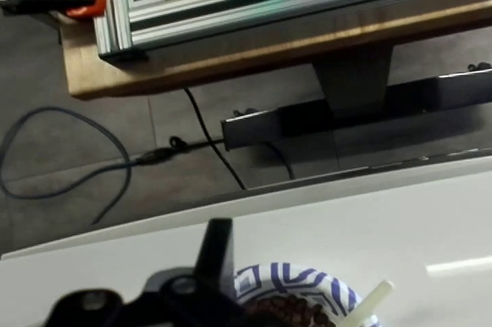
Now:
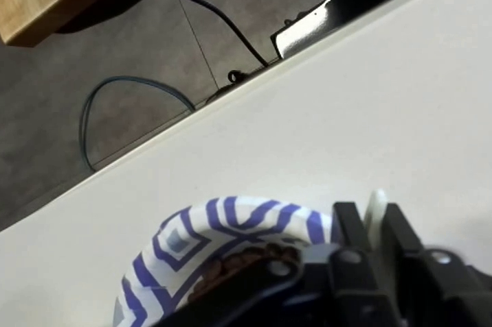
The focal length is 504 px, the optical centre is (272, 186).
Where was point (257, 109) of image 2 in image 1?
[307, 217]
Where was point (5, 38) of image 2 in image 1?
[72, 91]
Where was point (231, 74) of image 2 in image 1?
[173, 139]
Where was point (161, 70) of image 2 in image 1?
[105, 115]
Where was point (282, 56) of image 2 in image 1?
[226, 139]
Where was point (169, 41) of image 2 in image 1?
hidden
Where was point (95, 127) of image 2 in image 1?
[19, 146]
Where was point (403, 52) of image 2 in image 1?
[396, 211]
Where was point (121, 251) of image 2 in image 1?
hidden
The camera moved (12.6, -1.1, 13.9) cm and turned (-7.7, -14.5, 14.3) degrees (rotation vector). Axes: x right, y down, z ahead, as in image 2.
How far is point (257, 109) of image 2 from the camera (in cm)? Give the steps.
Same point in image 1: (307, 217)
Lens distortion: small
Corrected for the turn = (307, 217) rotated by (7.7, 14.5, -14.3) degrees = (438, 123)
Disparity in x = 438 − 257 = 181 px
Pixels from centre = 438 − 272 = 166 px
Depth = (focal length × move right − pixels from centre × move ahead) ÷ disparity = (504 × 12.6 − 166 × 13.9) ÷ 181 = (6350.4 − 2307.4) ÷ 181 = 4043 ÷ 181 = 22.3 cm
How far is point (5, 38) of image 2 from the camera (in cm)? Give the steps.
Same point in image 1: (72, 91)
Lens distortion: small
Corrected for the turn = (72, 91) rotated by (7.7, 14.5, -14.3) degrees = (180, 64)
Disparity in x = 180 − 5 = 175 px
Pixels from centre = 180 − 272 = -92 px
Depth = (focal length × move right − pixels from centre × move ahead) ÷ disparity = (504 × 12.6 − (-92) × 13.9) ÷ 175 = (6350.4 − (-1278.8)) ÷ 175 = 7629.2 ÷ 175 = 43.6 cm
